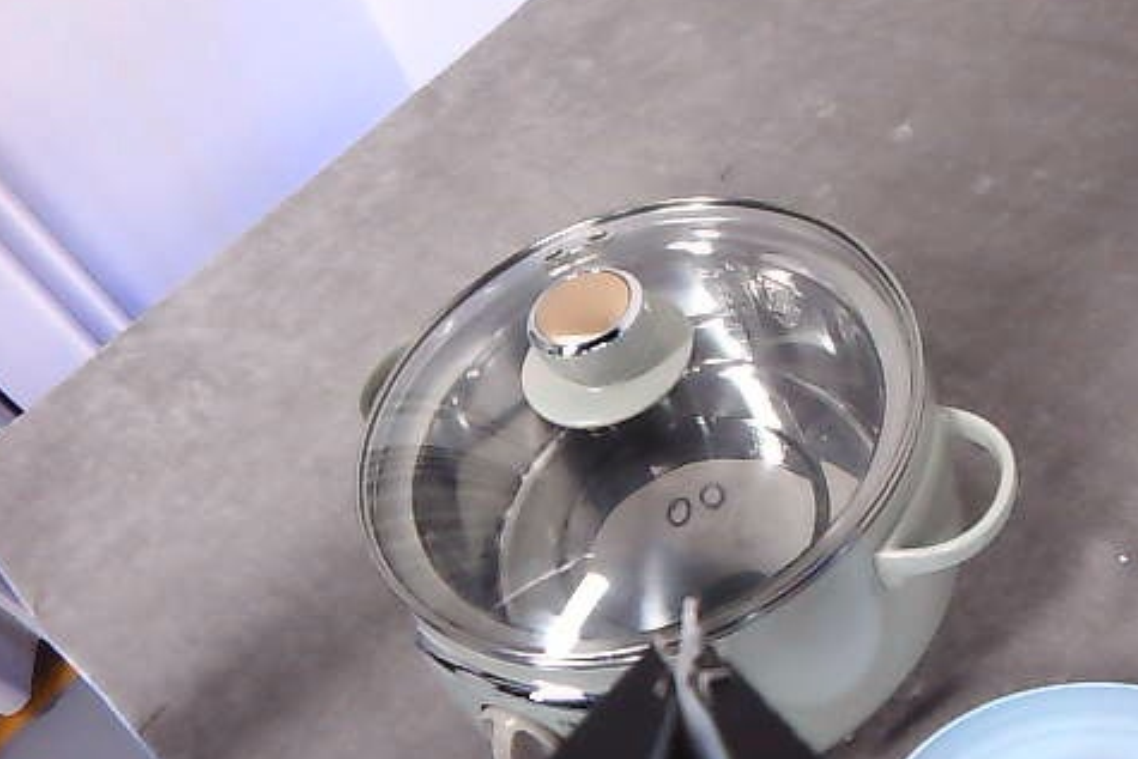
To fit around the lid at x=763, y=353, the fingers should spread 0.236 metres.
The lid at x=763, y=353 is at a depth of 0.509 metres.
